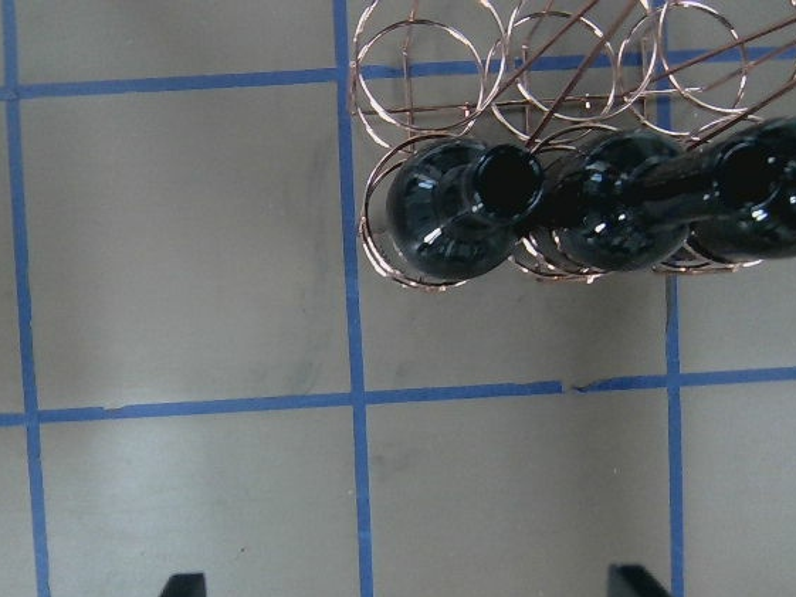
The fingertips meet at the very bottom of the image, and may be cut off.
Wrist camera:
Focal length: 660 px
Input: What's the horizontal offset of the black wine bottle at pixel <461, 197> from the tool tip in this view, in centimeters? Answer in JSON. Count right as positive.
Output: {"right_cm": 2.8}
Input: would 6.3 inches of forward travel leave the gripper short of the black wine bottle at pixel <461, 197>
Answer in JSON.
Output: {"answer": false}
